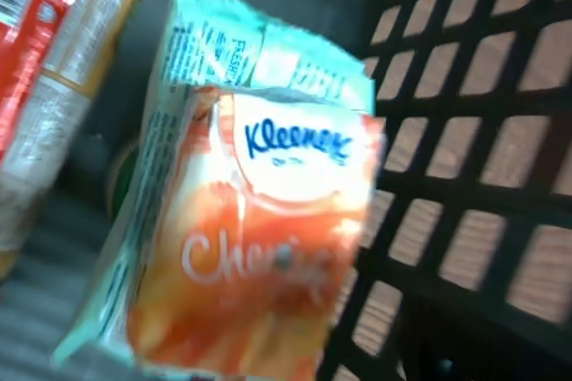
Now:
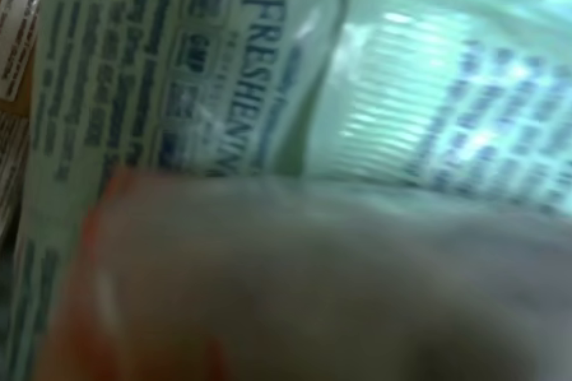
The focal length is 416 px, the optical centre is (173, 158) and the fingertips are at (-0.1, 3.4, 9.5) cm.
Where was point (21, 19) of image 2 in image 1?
[91, 38]
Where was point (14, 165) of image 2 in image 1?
[76, 123]
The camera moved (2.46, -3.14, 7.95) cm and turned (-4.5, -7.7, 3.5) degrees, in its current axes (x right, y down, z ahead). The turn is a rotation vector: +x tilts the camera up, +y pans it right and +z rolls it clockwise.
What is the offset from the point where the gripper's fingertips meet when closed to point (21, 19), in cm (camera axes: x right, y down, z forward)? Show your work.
Same point in image 1: (91, 38)
Lens distortion: small
Without the rotation = (91, 38) rotated by (4.5, 7.7, -3.5) degrees = (138, 8)
Parallax in x = 138 − 21 = 117 px
Pixels from centre = 138 − 173 = -35 px
Depth = (focal length × move right − pixels from centre × move ahead) ÷ parallax = (416 × 2.46 − (-35) × 7.95) ÷ 117 = (1023.36 − (-278.25)) ÷ 117 = 1301.61 ÷ 117 = 11.1 cm
Right of the camera = (x − centre x) × depth ÷ focal length = (21 − 173) × 11.1 ÷ 416 = -4.1 cm
Down from the camera = (y − centre y) × depth ÷ focal length = (19 − 158) × 11.1 ÷ 416 = -3.7 cm
From the fingertips = (right, down, depth) − fingertips = (-4.1, -3.7, 11.1) − (-0.1, 3.4, 9.5) = (-4.0, -7.1, 1.6) cm
Is that point where the fingertips would close? no
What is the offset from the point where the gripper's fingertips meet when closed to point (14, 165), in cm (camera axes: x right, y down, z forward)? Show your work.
Same point in image 1: (76, 123)
Lens distortion: small
Without the rotation = (76, 123) rotated by (4.5, 7.7, -3.5) degrees = (130, 95)
Parallax in x = 130 − 14 = 116 px
Pixels from centre = 130 − 173 = -43 px
Depth = (focal length × move right − pixels from centre × move ahead) ÷ parallax = (416 × 2.46 − (-43) × 7.95) ÷ 116 = (1023.36 − (-341.85)) ÷ 116 = 1365.21 ÷ 116 = 11.8 cm
Right of the camera = (x − centre x) × depth ÷ focal length = (14 − 173) × 11.8 ÷ 416 = -4.5 cm
Down from the camera = (y − centre y) × depth ÷ focal length = (165 − 158) × 11.8 ÷ 416 = 0.2 cm
From the fingertips = (right, down, depth) − fingertips = (-4.5, 0.2, 11.8) − (-0.1, 3.4, 9.5) = (-4.4, -3.2, 2.3) cm
Is that point where the fingertips would close? no
